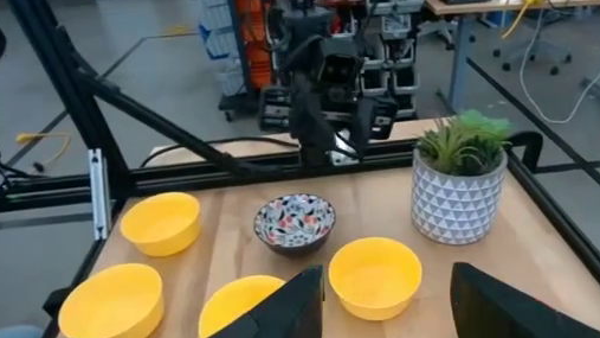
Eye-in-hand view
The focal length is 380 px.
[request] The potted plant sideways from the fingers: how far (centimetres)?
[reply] right by 13.7
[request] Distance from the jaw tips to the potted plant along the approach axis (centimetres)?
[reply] 39.0
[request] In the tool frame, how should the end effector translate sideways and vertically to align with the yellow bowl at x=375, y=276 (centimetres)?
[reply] right by 2.7, down by 21.4
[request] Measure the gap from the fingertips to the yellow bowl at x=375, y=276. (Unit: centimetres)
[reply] 43.0
